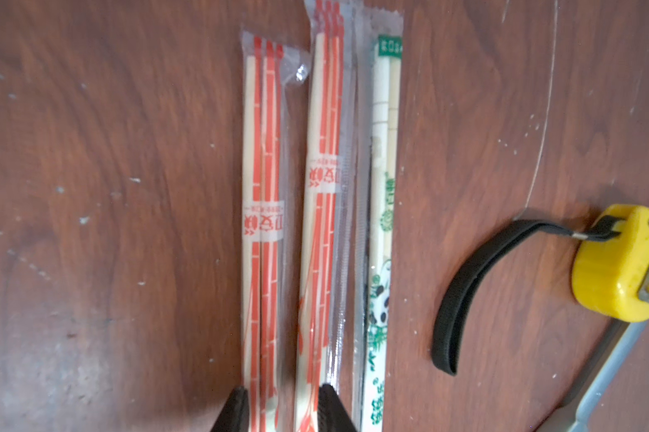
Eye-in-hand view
(1) fingertips to the wrench seen at (574, 413), forward component along the approach axis only? Answer in a sentence.
Solution: Along the gripper's pointing direction, the wrench seen at (574, 413) lies ahead of the fingertips by 0.052 meters.
(2) The wrench seen at (574, 413) sits on which side of the fingers, left or right? Answer in a sentence.
Solution: The side of the gripper that the wrench seen at (574, 413) is on is the right.
(3) For the hand to aim right at the wrench seen at (574, 413), up or down according to its camera? Answer in a sentence.
Solution: Judging by the wrist camera, the tool tip reaches alignment with the wrench seen at (574, 413) by moving down.
